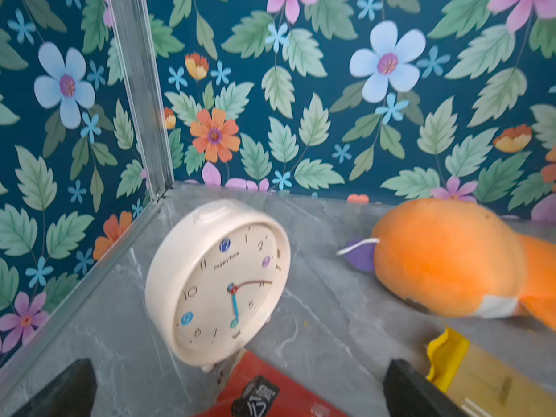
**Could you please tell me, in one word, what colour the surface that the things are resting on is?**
Grey

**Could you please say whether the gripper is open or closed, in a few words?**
The gripper is open.

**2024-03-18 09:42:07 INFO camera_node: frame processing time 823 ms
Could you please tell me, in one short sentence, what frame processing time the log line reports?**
The frame processing time is 823 ms.

**For this image, determine the depth of pixel <503, 367>. In inches, please.**
9.8

**Not the pixel distance, the real one: how far is the cream clock at <220, 280> from the orange plush whale at <456, 260>, in inches?**
7.4

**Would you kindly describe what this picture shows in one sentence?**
A cream clock, an orange plush toy, a red packet and a yellow and tan packet lie on a grey marbled surface in front of dark blue floral walls.

